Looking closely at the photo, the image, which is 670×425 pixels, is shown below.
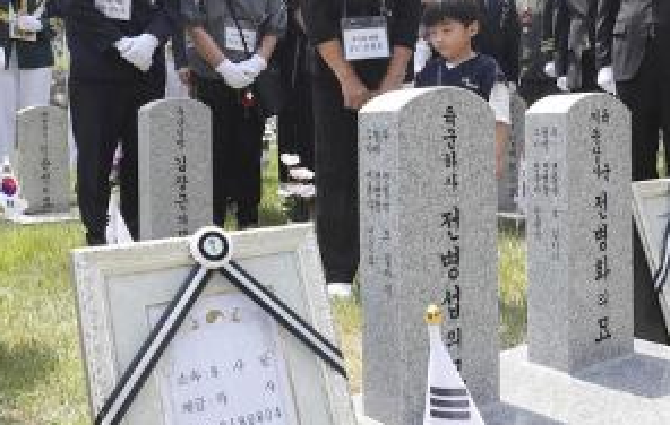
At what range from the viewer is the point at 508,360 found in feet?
11.0

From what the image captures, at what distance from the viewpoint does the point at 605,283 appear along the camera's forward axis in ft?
10.6

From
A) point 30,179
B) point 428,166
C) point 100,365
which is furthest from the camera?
point 30,179

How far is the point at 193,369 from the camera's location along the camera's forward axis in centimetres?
223

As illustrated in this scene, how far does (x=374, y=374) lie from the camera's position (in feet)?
9.04

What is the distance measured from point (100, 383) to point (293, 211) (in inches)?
193

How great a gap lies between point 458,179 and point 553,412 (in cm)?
79

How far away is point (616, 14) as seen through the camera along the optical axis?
5.04 meters

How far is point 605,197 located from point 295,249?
138 cm

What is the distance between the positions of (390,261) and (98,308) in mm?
836

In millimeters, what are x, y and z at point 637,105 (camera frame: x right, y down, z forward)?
(1750, -618, 4932)

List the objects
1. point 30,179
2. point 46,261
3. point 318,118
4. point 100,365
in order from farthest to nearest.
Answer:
point 30,179
point 46,261
point 318,118
point 100,365

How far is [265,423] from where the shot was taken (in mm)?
2269

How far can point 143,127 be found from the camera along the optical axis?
515 cm

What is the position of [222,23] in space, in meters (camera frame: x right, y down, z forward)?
(-0.75, -1.30, 6.23)

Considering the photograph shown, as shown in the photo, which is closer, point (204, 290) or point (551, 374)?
point (204, 290)

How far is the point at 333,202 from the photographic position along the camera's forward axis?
15.0 ft

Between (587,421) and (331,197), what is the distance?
217cm

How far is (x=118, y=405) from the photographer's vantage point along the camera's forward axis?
82.9 inches

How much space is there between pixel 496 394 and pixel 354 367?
0.80 metres

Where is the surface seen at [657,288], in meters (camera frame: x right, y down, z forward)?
(1.32, 0.32, 3.52)

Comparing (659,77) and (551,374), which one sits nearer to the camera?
(551,374)

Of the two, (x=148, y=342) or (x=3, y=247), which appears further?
(x=3, y=247)
